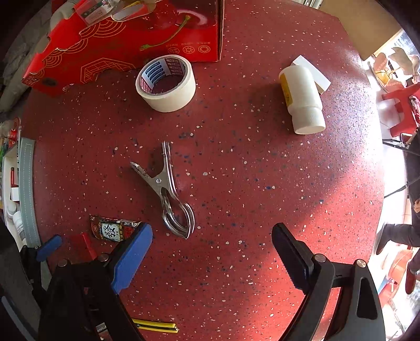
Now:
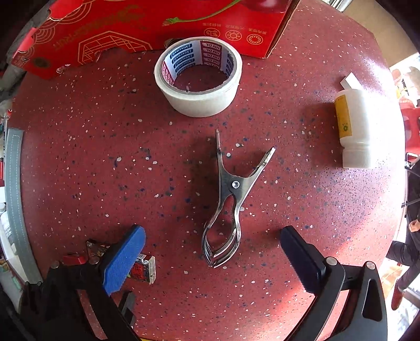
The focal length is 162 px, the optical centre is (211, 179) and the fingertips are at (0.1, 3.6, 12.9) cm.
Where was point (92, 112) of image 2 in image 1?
[95, 118]
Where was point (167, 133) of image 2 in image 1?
[149, 126]
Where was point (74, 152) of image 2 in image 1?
[82, 149]
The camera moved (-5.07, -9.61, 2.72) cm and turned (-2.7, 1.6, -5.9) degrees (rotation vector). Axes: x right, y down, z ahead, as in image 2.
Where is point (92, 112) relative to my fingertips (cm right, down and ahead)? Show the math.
In image 1: (95, 118)
Lens distortion: too large to triangulate
Depth by eye: about 12.1 cm
Right of the camera: about -12.1 cm
Down from the camera: about -6.8 cm
From the fingertips = (right, down, depth) - fingertips = (-12.1, -6.8, 12.1) - (0.1, 3.6, 12.9) = (-12.2, -10.4, -0.8) cm
Between the fingers? no
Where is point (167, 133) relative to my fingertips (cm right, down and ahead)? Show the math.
In image 1: (149, 126)
Lens distortion: too large to triangulate
Depth by eye: about 12.2 cm
Right of the camera: about -3.5 cm
Down from the camera: about -3.6 cm
From the fingertips = (right, down, depth) - fingertips = (-3.5, -3.6, 12.2) - (0.1, 3.6, 12.9) = (-3.6, -7.2, -0.7) cm
Between the fingers? no
